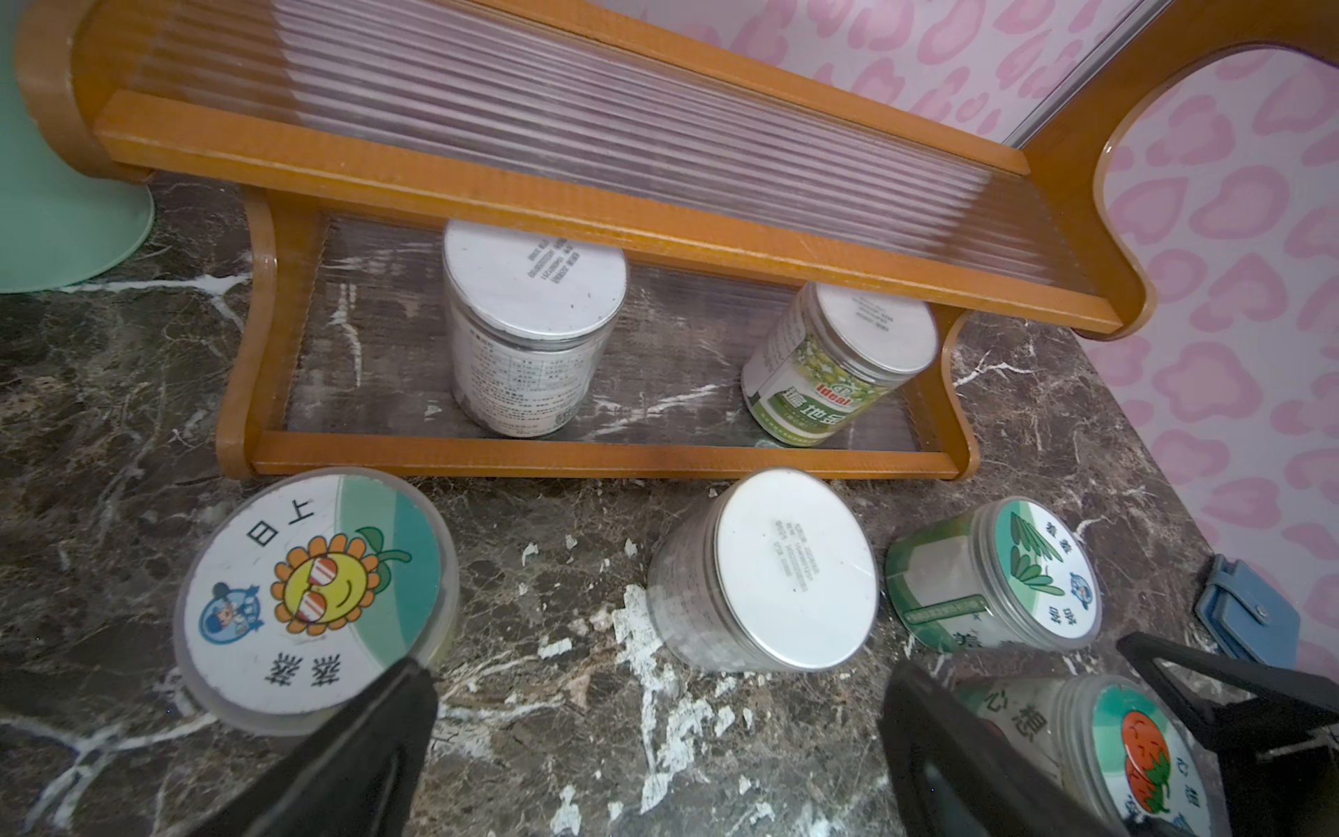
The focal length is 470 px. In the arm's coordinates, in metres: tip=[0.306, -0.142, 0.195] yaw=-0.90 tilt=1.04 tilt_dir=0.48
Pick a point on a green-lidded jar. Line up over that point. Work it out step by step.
Green-lidded jar: pixel (992, 582)
Going straight down, the gripper lands at: (545, 704)
Gap right in the picture ≈ 0.240 m
Gap up in the picture ≈ 0.057 m
Picture right, in the arm's axes = (cos(yaw), sin(yaw)) = (cos(-0.90), sin(-0.90)) = (0.622, -0.783)
Picture up, in the arm's axes = (-sin(yaw), cos(yaw)) = (0.783, 0.622)
Move = gap right × picture right + gap up × picture up = 0.240 × (0.622, -0.783) + 0.057 × (0.783, 0.622) = (0.194, -0.152) m
New position = tip + move = (0.306, -0.142) + (0.194, -0.152) = (0.500, -0.294) m
Distance to move = √(0.194² + (-0.152)²) = 0.246 m
Lined up to begin with (within 0.02 m)? 0.246 ≥ 0.02, so no
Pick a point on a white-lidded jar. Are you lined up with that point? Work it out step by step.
White-lidded jar: pixel (537, 291)
Going straight down, the gripper lands at: (545, 704)
Gap right in the picture ≈ -0.036 m
Gap up in the picture ≈ 0.145 m
Picture right, in the arm's axes = (cos(yaw), sin(yaw)) = (cos(-0.90), sin(-0.90)) = (0.622, -0.783)
Picture up, in the arm's axes = (-sin(yaw), cos(yaw)) = (0.783, 0.622)
Move = gap right × picture right + gap up × picture up = -0.036 × (0.622, -0.783) + 0.145 × (0.783, 0.622) = (0.091, 0.118) m
New position = tip + move = (0.306, -0.142) + (0.091, 0.118) = (0.397, -0.024) m
Distance to move = √(0.091² + 0.118²) = 0.149 m
Lined up (within 0.02 m)? 0.149 ≥ 0.02, so no
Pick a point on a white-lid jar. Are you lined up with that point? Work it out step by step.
White-lid jar: pixel (848, 344)
Going straight down, the gripper lands at: (545, 704)
Gap right in the picture ≈ 0.132 m
Gap up in the picture ≈ 0.161 m
Picture right, in the arm's axes = (cos(yaw), sin(yaw)) = (cos(-0.90), sin(-0.90)) = (0.622, -0.783)
Picture up, in the arm's axes = (-sin(yaw), cos(yaw)) = (0.783, 0.622)
Move = gap right × picture right + gap up × picture up = 0.132 × (0.622, -0.783) + 0.161 × (0.783, 0.622) = (0.208, -0.003) m
New position = tip + move = (0.306, -0.142) + (0.208, -0.003) = (0.514, -0.145) m
Distance to move = √(0.208² + (-0.003)²) = 0.208 m
Lined up (within 0.02 m)? 0.208 ≥ 0.02, so no
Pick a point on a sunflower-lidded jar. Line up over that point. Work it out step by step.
Sunflower-lidded jar: pixel (323, 582)
Going straight down, the gripper lands at: (545, 704)
Gap right in the picture ≈ -0.091 m
Gap up in the picture ≈ 0.033 m
Picture right, in the arm's axes = (cos(yaw), sin(yaw)) = (cos(-0.90), sin(-0.90)) = (0.622, -0.783)
Picture up, in the arm's axes = (-sin(yaw), cos(yaw)) = (0.783, 0.622)
Move = gap right × picture right + gap up × picture up = -0.091 × (0.622, -0.783) + 0.033 × (0.783, 0.622) = (-0.031, 0.092) m
New position = tip + move = (0.306, -0.142) + (-0.031, 0.092) = (0.275, -0.050) m
Distance to move = √((-0.031)² + 0.092²) = 0.097 m
Lined up to begin with (within 0.02 m)? 0.097 ≥ 0.02, so no
